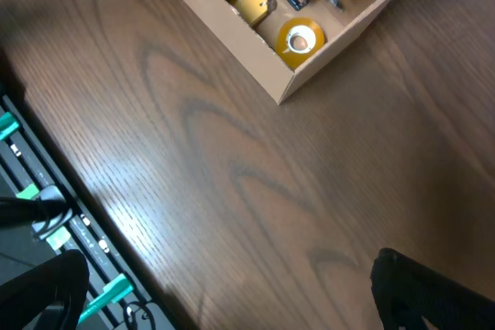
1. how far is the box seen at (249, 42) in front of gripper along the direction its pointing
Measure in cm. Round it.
It's 25 cm.
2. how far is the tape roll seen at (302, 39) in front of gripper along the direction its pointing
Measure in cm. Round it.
It's 32 cm.
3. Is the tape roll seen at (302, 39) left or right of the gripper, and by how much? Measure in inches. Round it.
Roughly 4 in to the right for the tape roll seen at (302, 39).
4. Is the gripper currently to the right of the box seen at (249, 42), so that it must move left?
no
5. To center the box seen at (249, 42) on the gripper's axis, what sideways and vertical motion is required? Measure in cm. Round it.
The alignment correction needed for the box seen at (249, 42) in the tool frame is 2 cm to the right and 6 cm up.
